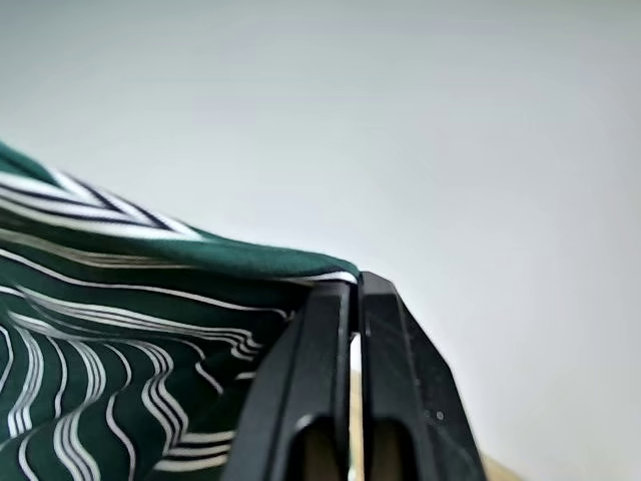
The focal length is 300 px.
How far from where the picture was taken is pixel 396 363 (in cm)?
6.2

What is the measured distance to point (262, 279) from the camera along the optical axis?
0.086m

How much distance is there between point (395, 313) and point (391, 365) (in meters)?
0.013

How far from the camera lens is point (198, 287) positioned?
0.304ft

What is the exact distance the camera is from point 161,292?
0.097 meters

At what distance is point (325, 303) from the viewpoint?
2.96 inches

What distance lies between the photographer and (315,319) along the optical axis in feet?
0.231

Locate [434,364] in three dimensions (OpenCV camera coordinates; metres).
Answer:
(0.022, 0.022, 0.062)

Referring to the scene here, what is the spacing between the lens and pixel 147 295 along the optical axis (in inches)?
3.97

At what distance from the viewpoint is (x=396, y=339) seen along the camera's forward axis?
2.56 inches

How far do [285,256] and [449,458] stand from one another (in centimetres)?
5.8

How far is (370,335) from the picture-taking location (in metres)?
0.066

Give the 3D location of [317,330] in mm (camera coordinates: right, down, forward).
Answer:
(-2, 16, 68)

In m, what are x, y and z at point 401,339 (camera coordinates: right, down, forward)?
(0.016, 0.017, 0.065)
